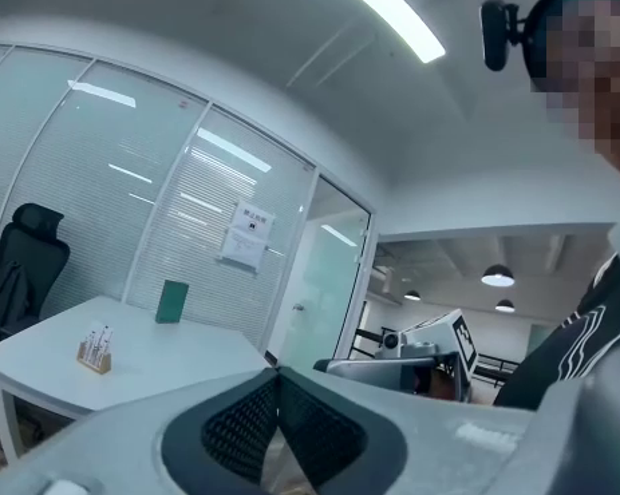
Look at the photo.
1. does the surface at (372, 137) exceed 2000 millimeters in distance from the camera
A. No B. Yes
B
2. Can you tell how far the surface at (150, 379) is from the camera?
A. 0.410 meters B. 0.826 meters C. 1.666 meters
A
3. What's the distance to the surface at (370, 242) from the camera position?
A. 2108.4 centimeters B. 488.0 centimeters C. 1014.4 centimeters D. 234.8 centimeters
D
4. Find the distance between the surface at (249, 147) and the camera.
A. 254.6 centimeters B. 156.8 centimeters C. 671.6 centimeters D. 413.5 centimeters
B
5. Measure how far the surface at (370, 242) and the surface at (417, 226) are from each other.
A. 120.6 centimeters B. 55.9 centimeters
B
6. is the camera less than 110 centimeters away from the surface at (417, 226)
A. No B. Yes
A
